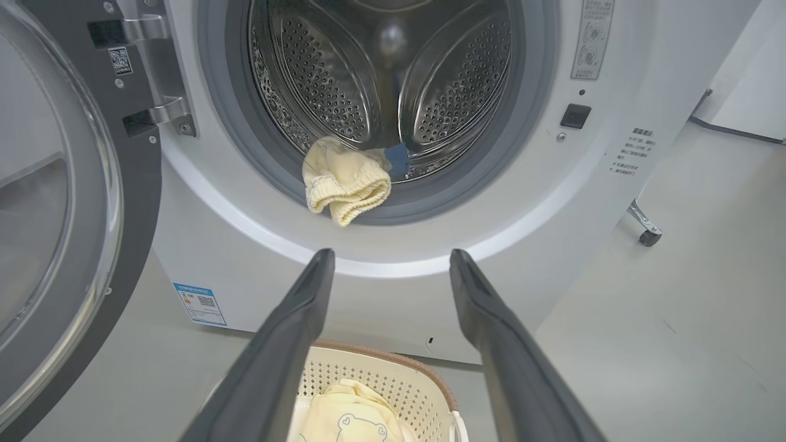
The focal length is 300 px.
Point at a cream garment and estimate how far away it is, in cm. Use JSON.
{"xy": [345, 172], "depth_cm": 35.3}
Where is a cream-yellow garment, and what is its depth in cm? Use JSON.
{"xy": [350, 416], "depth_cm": 41.3}
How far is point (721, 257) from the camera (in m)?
0.939
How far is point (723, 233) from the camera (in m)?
1.057
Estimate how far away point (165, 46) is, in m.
0.268
